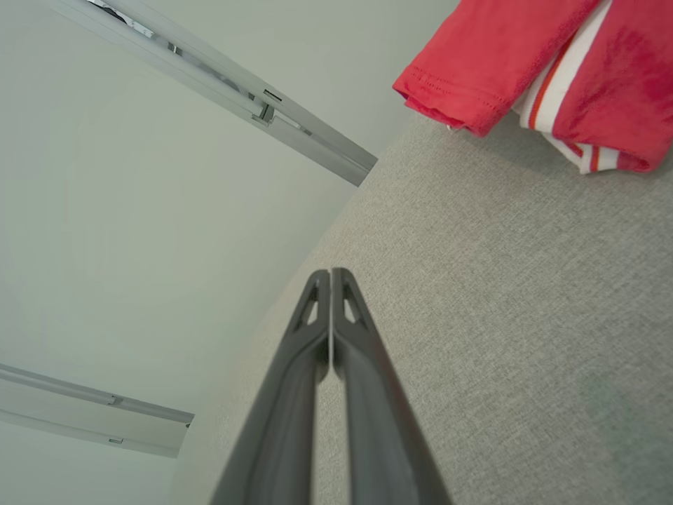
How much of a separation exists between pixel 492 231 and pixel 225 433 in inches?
15.77

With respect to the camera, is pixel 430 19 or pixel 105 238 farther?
pixel 105 238

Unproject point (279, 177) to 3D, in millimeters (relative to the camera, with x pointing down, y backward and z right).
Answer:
(-156, -718, -119)

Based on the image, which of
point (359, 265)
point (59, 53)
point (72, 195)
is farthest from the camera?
point (72, 195)

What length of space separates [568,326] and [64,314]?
42.64 inches

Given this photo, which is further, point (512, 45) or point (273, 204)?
point (273, 204)

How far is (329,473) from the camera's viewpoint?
238 mm

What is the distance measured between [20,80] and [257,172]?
1.448ft

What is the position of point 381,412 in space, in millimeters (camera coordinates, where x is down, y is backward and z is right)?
(28, -62, 8)

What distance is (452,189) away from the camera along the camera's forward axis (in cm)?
26.0

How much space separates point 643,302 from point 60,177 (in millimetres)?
876

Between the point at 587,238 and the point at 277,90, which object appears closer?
the point at 587,238

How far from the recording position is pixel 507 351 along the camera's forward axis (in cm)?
17.4

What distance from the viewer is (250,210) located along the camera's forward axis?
0.752 m

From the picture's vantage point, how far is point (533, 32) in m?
0.169

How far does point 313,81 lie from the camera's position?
62.4 centimetres

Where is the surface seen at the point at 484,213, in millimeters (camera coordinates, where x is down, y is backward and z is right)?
(-25, -224, 94)

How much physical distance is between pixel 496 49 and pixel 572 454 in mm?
191

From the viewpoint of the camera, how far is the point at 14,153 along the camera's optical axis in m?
0.624

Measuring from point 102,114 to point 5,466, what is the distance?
974 millimetres

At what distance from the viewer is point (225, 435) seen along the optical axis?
1.401 feet

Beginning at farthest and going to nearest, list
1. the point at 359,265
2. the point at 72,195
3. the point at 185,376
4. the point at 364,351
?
the point at 185,376, the point at 72,195, the point at 359,265, the point at 364,351

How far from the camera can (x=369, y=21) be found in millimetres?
579
